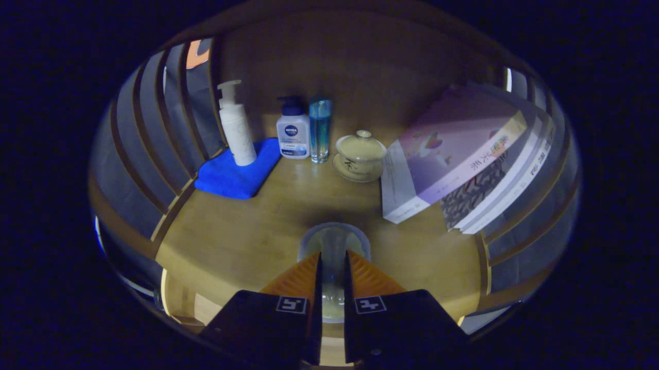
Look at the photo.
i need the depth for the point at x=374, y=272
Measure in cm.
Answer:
~10.1 centimeters
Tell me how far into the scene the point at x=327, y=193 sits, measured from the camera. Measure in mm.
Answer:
~250 millimeters
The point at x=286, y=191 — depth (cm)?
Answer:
~24.9 centimeters
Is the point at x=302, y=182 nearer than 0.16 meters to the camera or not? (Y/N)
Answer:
N
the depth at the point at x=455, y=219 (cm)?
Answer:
~19.1 centimeters
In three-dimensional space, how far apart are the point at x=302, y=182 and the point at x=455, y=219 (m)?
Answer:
~0.249 meters
